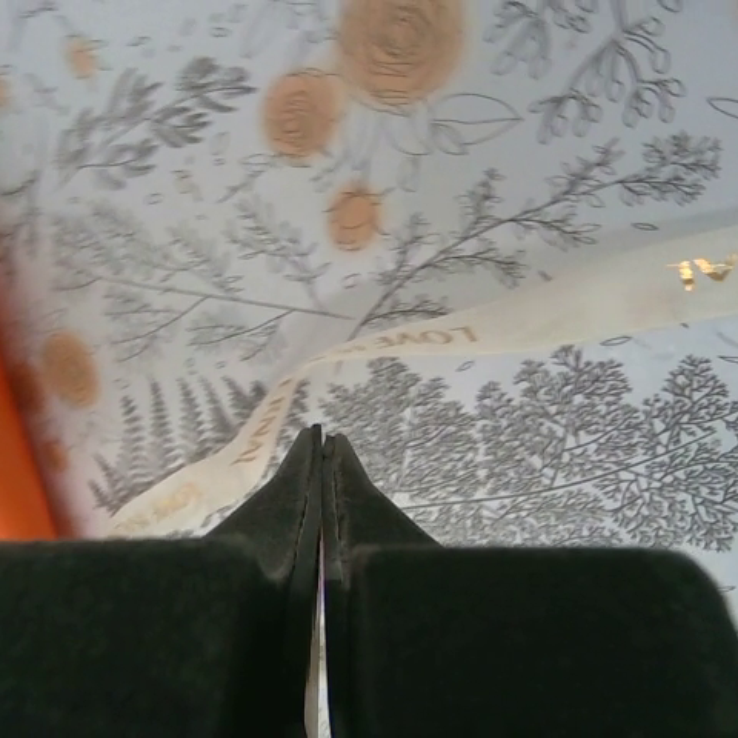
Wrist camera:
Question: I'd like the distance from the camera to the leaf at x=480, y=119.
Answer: It's about 173 millimeters away.

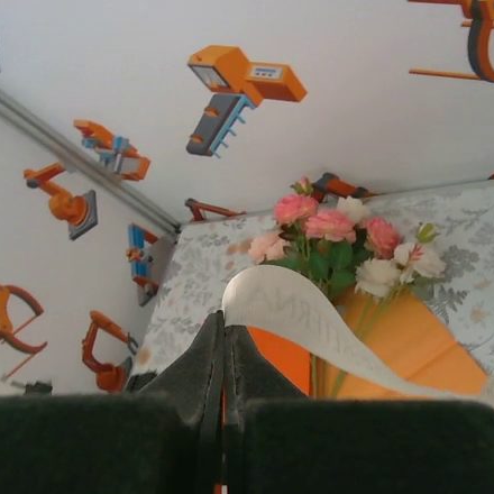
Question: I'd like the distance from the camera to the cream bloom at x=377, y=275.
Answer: It's about 641 millimeters away.

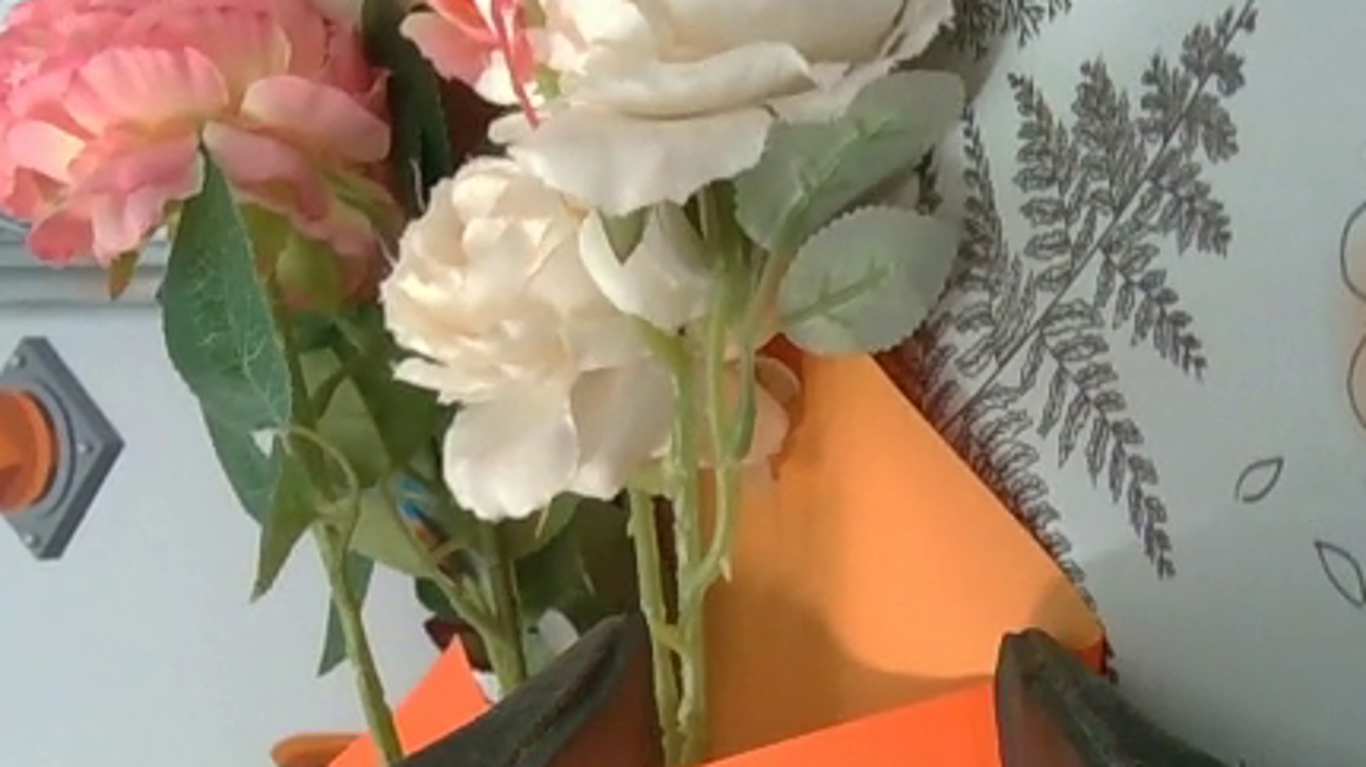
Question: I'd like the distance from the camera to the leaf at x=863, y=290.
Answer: It's about 160 millimeters away.

